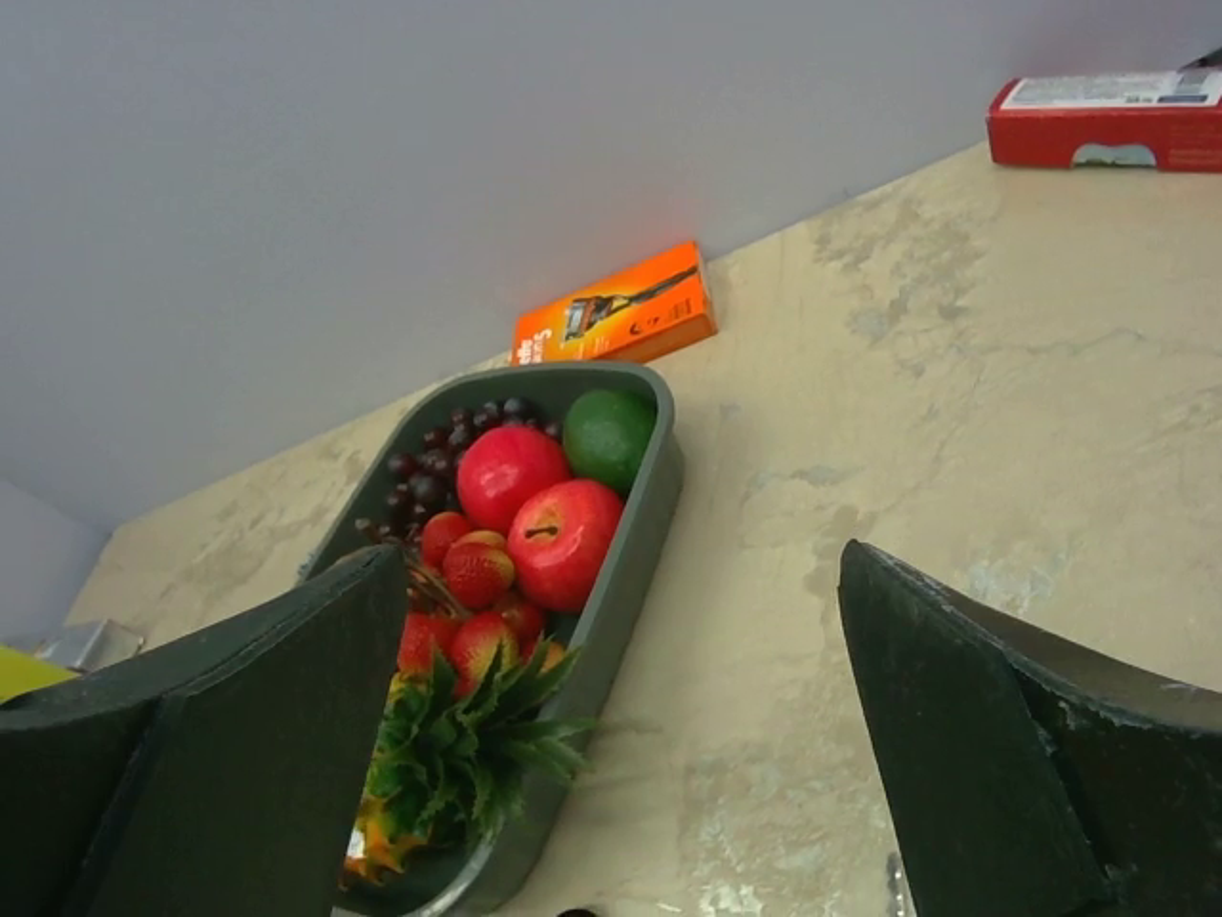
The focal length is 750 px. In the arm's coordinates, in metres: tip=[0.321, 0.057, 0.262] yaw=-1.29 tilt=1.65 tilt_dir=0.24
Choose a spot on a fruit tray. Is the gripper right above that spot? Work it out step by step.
Fruit tray: pixel (493, 860)
Going straight down, the gripper lands at: (913, 887)
Gap right in the picture ≈ -0.167 m
Gap up in the picture ≈ 0.019 m
Picture right, in the arm's axes = (cos(yaw), sin(yaw)) = (cos(-1.29), sin(-1.29)) = (0.277, -0.961)
Picture up, in the arm's axes = (-sin(yaw), cos(yaw)) = (0.961, 0.277)
Move = gap right × picture right + gap up × picture up = -0.167 × (0.277, -0.961) + 0.019 × (0.961, 0.277) = (-0.028, 0.166) m
Goal = tip + move = (0.321, 0.057) + (-0.028, 0.166) = (0.293, 0.223) m
Distance to move = √((-0.028)² + 0.166²) = 0.168 m
Lined up (within 0.02 m)? 0.168 ≥ 0.02, so no
